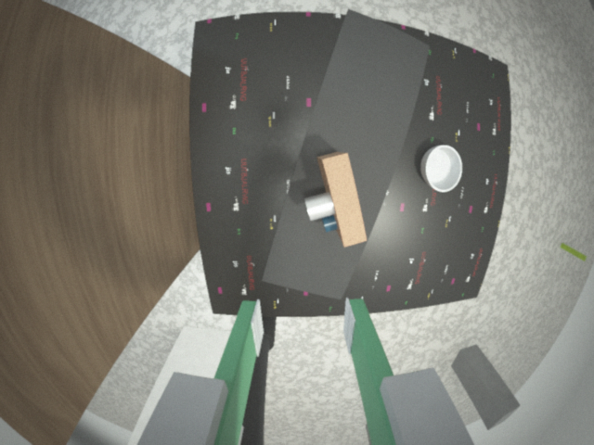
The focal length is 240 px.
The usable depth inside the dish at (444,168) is 1.3in.
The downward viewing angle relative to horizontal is 72°.
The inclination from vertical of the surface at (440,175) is 90°.
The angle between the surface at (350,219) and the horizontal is 0°.
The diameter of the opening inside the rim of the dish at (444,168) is 3.9in.
